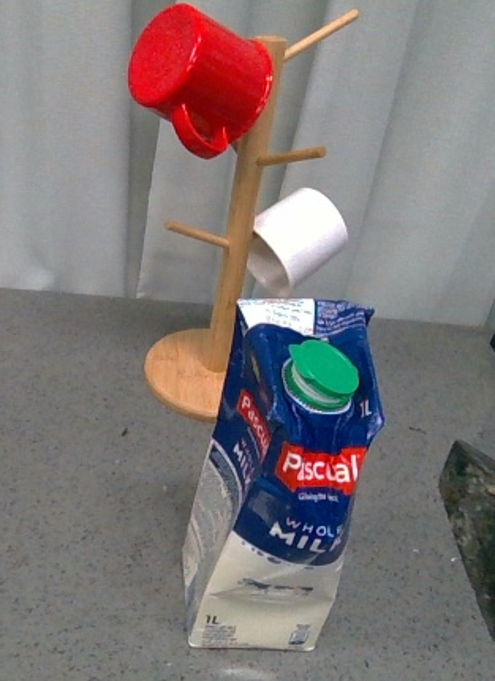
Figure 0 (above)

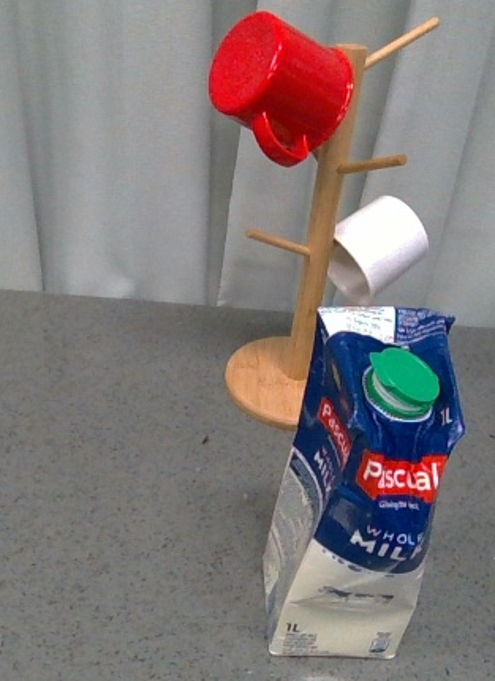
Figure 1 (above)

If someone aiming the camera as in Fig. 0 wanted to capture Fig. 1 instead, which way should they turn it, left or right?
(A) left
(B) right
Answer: A
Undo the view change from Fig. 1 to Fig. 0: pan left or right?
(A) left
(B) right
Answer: A
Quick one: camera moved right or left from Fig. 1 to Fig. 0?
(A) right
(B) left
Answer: A
